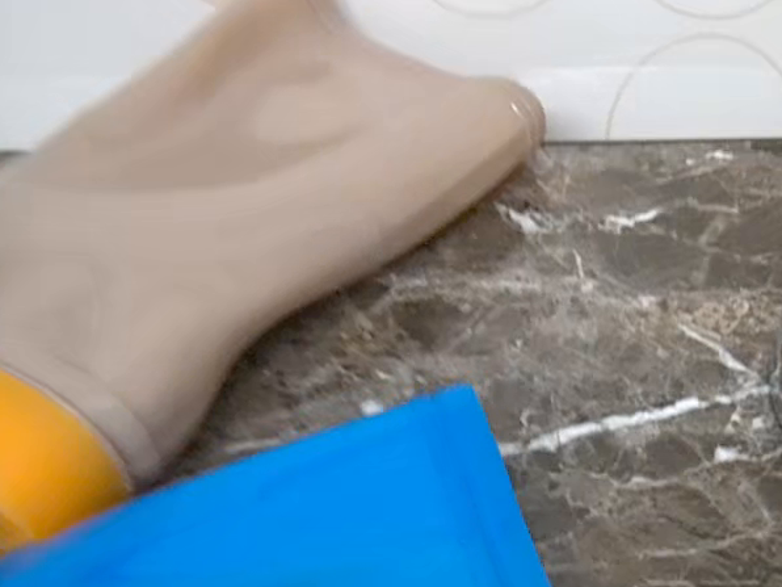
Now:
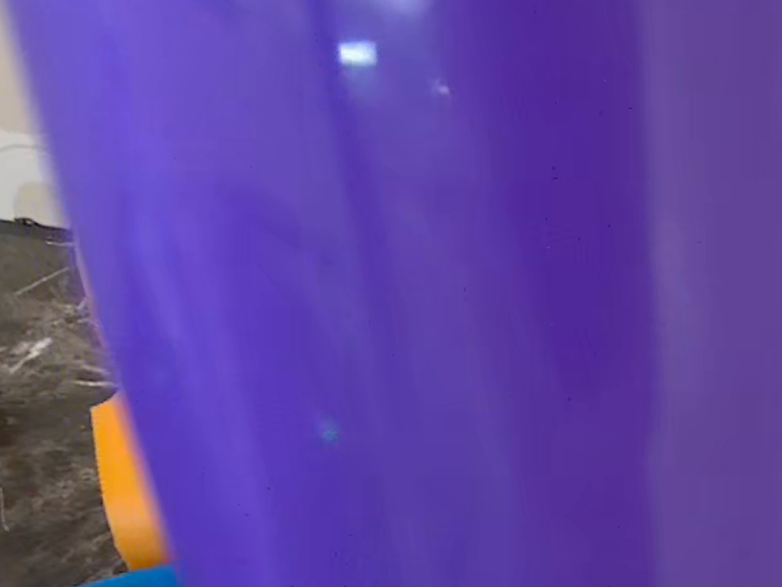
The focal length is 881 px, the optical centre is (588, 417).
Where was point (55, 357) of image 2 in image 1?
out of view
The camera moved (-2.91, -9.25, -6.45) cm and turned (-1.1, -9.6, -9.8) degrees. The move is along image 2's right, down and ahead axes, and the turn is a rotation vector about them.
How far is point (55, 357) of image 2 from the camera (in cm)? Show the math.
Same point in image 1: out of view, so can't triangulate
Depth ≈ 48.0 cm
